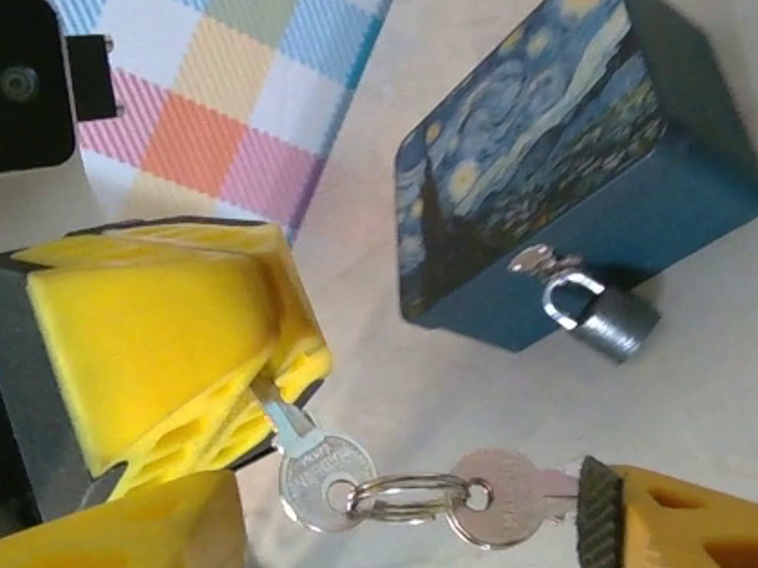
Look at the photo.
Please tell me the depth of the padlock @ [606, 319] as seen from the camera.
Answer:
32 centimeters
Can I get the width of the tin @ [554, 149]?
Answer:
19 centimeters
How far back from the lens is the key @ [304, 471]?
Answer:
12 centimeters
